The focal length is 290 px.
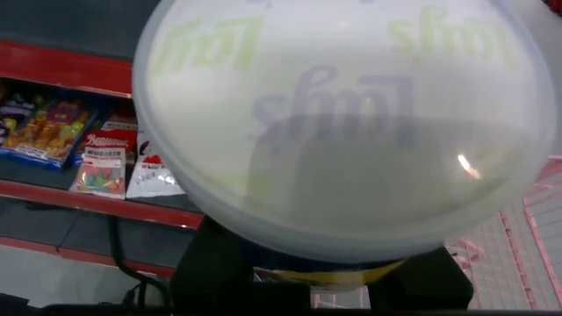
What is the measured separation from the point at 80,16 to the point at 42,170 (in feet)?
1.672

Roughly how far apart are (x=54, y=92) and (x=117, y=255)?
554 millimetres

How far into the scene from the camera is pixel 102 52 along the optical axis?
1.044 feet

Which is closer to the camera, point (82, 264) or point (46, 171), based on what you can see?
point (46, 171)

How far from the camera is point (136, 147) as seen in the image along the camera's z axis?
71.4cm

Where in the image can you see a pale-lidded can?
[352,114]

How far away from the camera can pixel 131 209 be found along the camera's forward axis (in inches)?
27.11

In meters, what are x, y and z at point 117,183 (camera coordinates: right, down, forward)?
(-0.384, 0.058, 0.681)

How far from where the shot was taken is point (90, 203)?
0.688 meters

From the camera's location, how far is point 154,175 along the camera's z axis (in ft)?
2.242

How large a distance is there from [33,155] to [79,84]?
506 mm

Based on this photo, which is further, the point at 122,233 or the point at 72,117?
the point at 122,233

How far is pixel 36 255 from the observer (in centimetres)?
101.0

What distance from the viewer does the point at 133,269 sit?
100.4cm

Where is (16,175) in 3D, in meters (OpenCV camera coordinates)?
(-0.625, 0.039, 0.687)

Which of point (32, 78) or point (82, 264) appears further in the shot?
point (82, 264)

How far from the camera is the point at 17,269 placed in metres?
0.989

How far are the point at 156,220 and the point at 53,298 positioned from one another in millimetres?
618
